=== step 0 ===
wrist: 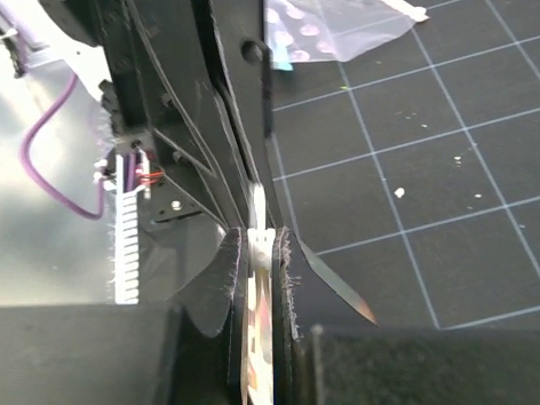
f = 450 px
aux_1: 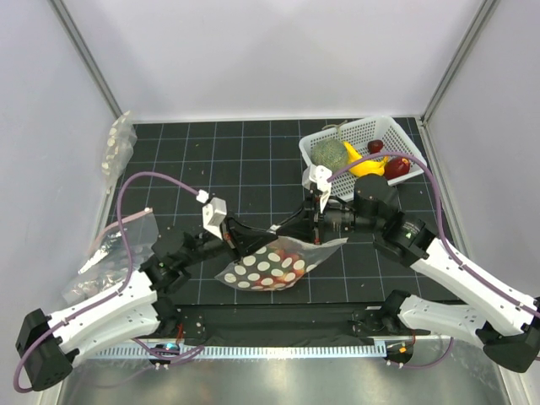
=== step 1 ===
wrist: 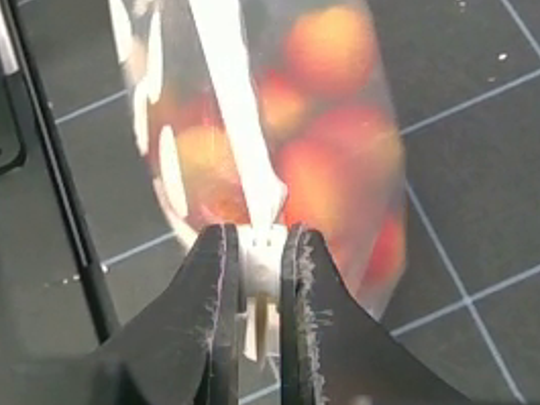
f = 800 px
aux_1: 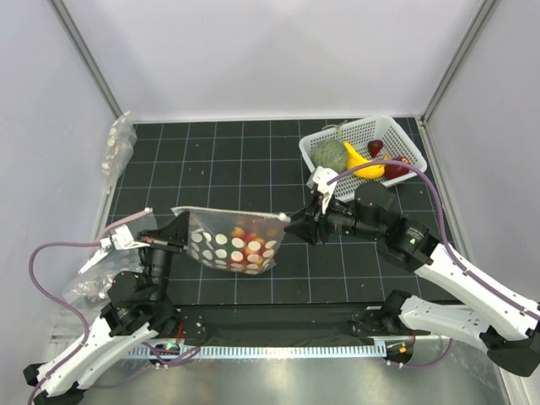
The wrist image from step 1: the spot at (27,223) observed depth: 48.0 centimeters
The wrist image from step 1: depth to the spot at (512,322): 41.5 centimeters
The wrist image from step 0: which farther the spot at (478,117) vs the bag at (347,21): the bag at (347,21)
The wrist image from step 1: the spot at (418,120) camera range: 46.4 centimeters
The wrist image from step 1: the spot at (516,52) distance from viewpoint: 46.8 centimeters
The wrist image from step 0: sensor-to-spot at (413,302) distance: 43.3 centimeters
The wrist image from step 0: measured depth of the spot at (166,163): 21.0 centimeters
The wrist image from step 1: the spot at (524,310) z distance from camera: 41.6 centimeters
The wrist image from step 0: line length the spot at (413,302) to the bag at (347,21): 40.1 centimeters
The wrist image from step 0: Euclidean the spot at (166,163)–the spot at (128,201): 36.9 centimeters
